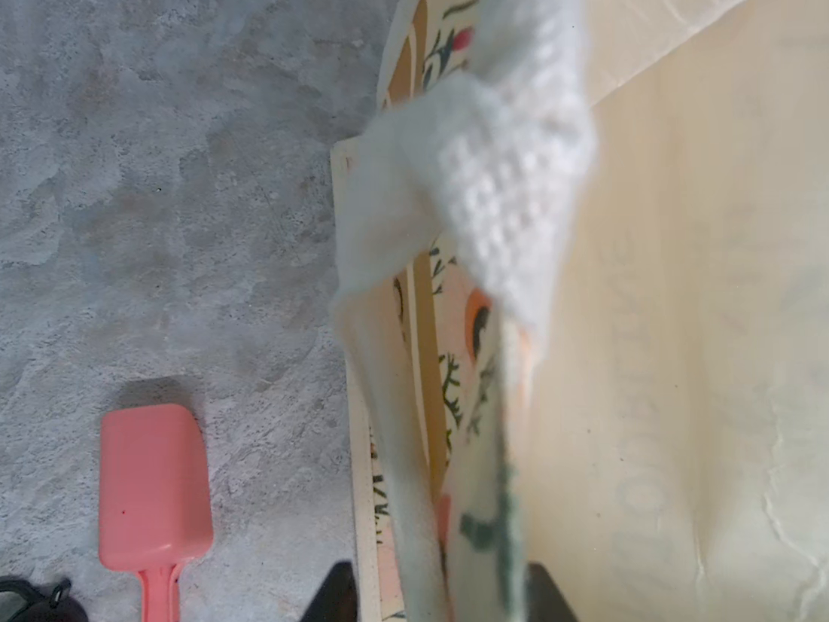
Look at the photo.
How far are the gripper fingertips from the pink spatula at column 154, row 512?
approx 22.0 cm

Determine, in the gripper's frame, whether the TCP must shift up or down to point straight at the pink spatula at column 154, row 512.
down

